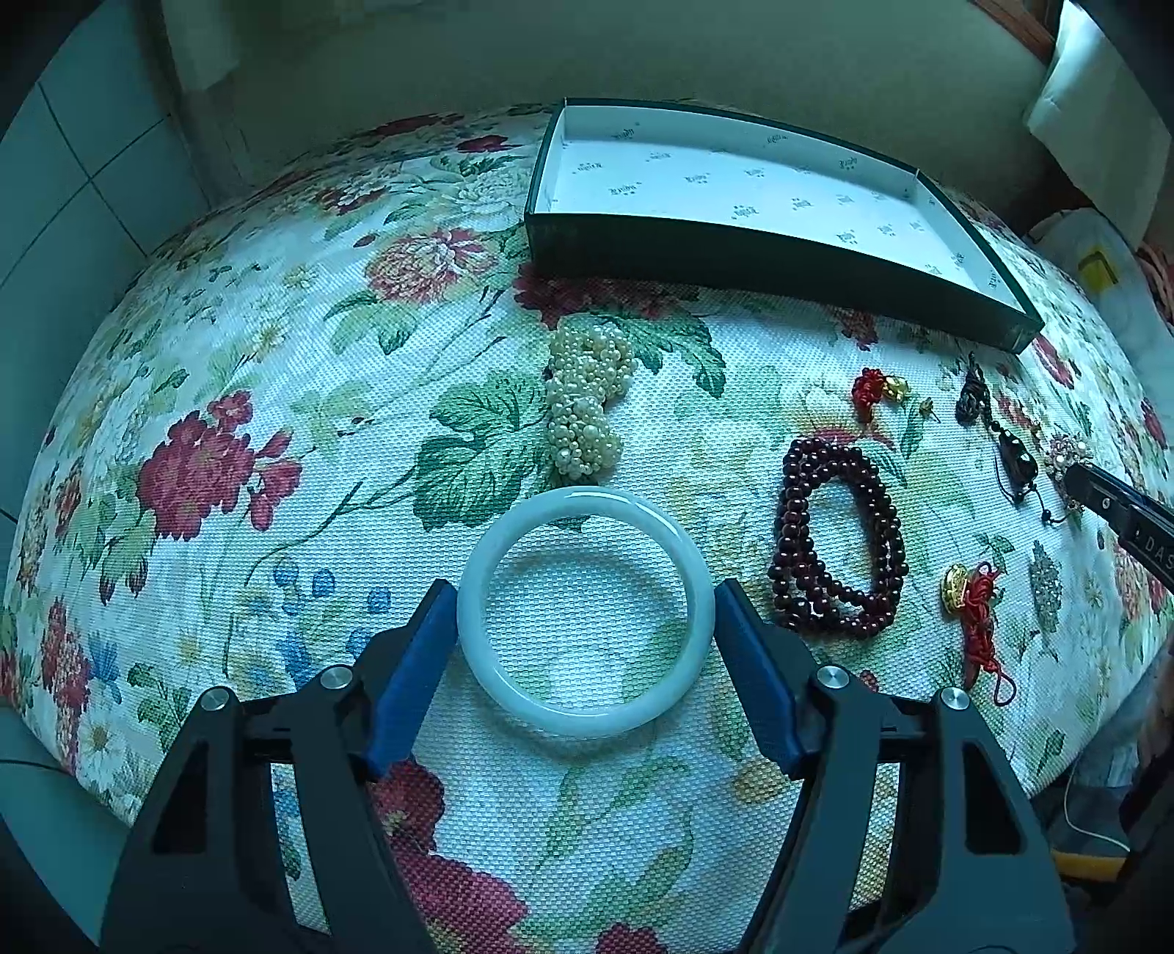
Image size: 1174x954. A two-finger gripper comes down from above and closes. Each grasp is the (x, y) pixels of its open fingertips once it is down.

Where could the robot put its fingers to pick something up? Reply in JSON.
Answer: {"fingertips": [[514, 393], [658, 405]]}

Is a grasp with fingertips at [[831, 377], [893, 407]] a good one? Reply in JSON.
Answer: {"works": true}

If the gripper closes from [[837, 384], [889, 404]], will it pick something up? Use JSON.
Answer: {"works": true}

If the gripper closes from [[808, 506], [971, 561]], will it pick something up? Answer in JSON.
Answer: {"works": false, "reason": "finger_hits_object"}

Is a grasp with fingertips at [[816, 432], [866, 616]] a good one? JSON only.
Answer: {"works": false, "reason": "slips"}

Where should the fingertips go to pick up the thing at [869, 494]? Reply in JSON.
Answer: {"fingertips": [[735, 528], [922, 547]]}

